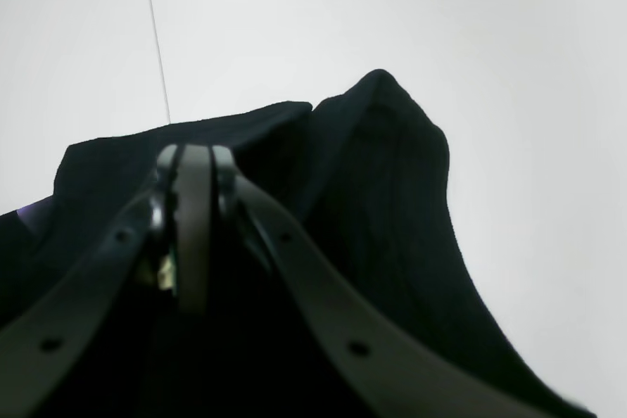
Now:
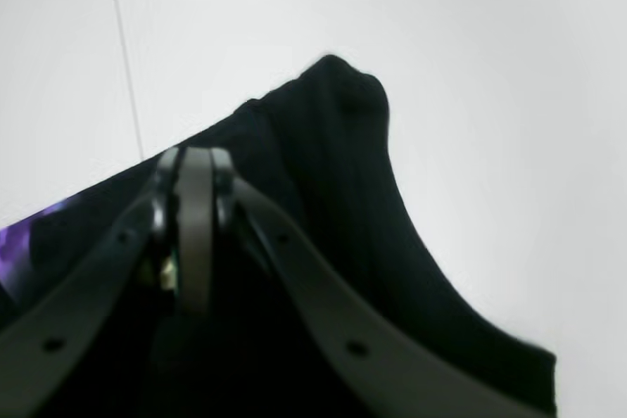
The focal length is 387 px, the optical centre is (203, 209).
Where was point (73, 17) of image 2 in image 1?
[105, 36]
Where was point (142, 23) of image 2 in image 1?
[177, 50]
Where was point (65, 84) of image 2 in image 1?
[95, 106]
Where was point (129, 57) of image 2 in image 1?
[163, 84]
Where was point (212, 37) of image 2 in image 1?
[250, 71]
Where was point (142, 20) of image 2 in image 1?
[178, 47]
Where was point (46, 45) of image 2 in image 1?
[76, 63]
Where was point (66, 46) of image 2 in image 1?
[97, 67]
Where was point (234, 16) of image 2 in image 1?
[274, 52]
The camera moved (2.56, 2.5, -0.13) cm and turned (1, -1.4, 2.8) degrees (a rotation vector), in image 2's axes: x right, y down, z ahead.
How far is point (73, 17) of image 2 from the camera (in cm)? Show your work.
In image 1: (105, 36)
Lens distortion: small
Without the rotation = (105, 36) rotated by (-1, 1.4, -2.8) degrees = (108, 50)
Shift in x = 108 - 73 = 35 px
Pixels from centre = 108 - 203 = -95 px
Depth = (focal length * move right - pixels from centre * move ahead) / shift = (387 * 2.56 - (-95) * (-0.13)) / 35 = (990.72 - 12.35) / 35 = 978.37 / 35 = 28.0 cm
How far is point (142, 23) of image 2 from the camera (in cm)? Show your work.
In image 1: (177, 50)
Lens distortion: small
Without the rotation = (177, 50) rotated by (-1, 1.4, -2.8) degrees = (179, 59)
Shift in x = 179 - 142 = 37 px
Pixels from centre = 179 - 203 = -24 px
Depth = (focal length * move right - pixels from centre * move ahead) / shift = (387 * 2.56 - (-24) * (-0.13)) / 37 = (990.72 - 3.12) / 37 = 987.6 / 37 = 26.7 cm
